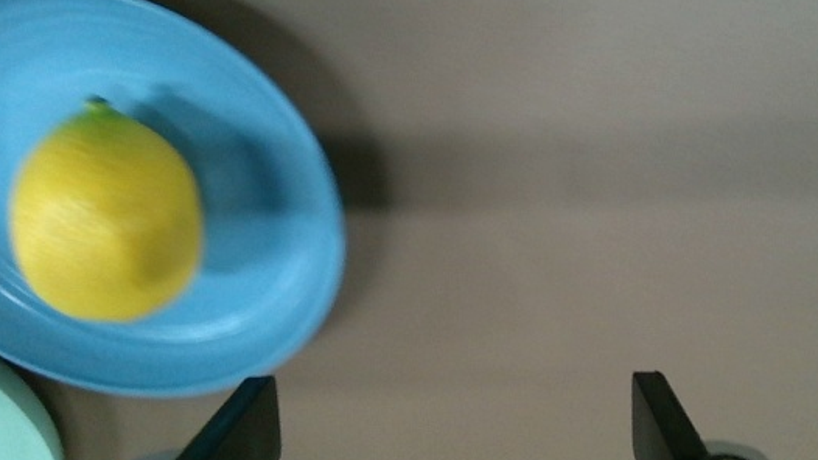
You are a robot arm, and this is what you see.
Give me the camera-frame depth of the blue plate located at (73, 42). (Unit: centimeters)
Somewhere near 23.8 centimeters.
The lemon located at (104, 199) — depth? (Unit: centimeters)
The lemon located at (104, 199) sits about 21.5 centimeters away.
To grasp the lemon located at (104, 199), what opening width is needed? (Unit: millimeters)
The lemon located at (104, 199): about 76 millimeters.
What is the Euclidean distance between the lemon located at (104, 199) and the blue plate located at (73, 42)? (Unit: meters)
Roughly 0.071 meters.
